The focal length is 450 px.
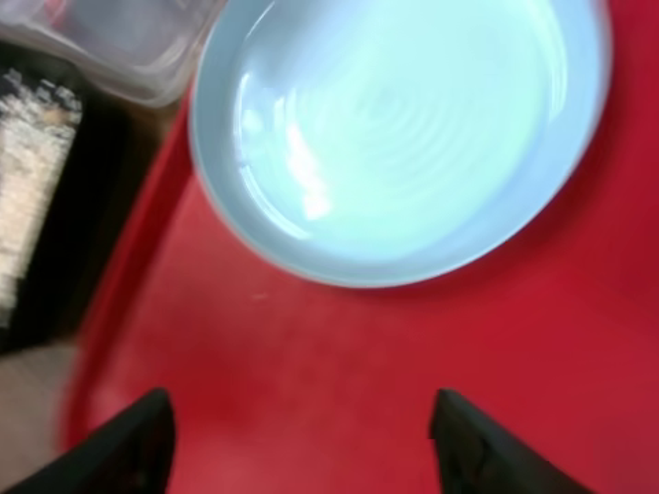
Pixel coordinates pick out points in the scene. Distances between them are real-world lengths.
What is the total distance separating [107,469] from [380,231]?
16.4 cm

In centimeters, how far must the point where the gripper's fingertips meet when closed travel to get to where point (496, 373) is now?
12.7

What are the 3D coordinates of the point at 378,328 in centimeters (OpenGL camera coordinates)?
(2.2, -3.8, -21.0)

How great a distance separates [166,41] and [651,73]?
0.807ft

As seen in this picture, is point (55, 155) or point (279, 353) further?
point (55, 155)

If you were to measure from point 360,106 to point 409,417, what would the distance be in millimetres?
149

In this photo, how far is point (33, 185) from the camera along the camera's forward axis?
28.0cm

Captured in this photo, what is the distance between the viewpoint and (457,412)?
0.269 feet

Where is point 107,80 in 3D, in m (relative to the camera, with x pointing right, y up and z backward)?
(-0.132, 0.099, -0.255)

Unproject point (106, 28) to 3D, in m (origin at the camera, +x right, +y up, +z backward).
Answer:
(-0.144, 0.141, -0.275)

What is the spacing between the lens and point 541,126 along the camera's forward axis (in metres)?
0.186

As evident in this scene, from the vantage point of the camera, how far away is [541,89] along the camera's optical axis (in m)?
0.189

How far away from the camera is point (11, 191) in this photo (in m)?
0.286

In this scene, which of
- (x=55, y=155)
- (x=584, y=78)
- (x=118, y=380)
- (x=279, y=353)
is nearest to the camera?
(x=584, y=78)

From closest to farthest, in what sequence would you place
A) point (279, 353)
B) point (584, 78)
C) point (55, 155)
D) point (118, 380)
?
point (584, 78) → point (279, 353) → point (118, 380) → point (55, 155)

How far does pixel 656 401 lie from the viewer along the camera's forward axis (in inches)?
6.96

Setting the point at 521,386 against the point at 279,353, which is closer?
the point at 521,386

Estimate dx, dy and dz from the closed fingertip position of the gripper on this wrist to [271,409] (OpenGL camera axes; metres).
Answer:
(-0.023, -0.047, -0.127)

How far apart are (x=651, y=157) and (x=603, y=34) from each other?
0.052 meters

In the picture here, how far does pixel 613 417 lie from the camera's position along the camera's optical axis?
180mm

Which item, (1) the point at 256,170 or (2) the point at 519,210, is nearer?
(2) the point at 519,210

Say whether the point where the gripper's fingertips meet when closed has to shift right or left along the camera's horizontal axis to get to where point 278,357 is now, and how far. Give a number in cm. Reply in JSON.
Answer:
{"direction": "left", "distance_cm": 2.0}

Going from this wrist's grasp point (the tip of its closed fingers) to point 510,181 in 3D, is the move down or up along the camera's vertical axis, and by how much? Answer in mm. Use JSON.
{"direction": "up", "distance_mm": 61}

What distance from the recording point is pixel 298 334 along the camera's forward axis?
221 millimetres

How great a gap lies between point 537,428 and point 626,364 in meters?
0.043

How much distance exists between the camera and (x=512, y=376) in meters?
0.192

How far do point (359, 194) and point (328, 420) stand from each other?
0.359 feet
